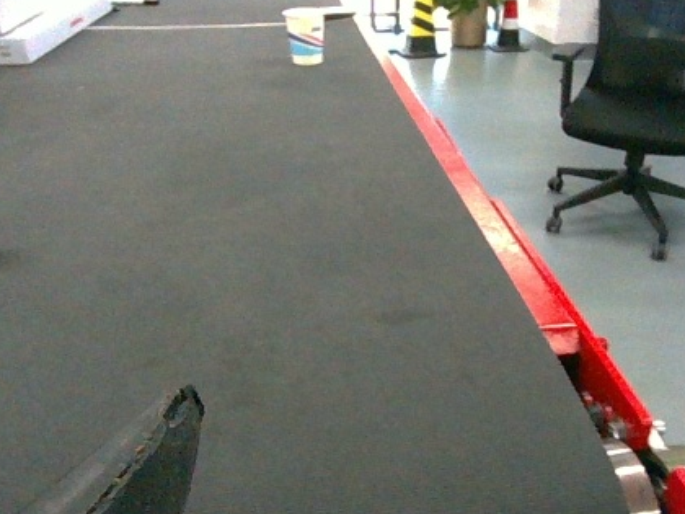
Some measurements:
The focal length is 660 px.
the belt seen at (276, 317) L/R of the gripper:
left
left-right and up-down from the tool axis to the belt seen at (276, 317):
left 11.0cm, then down 21.4cm
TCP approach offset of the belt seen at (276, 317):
33.6cm
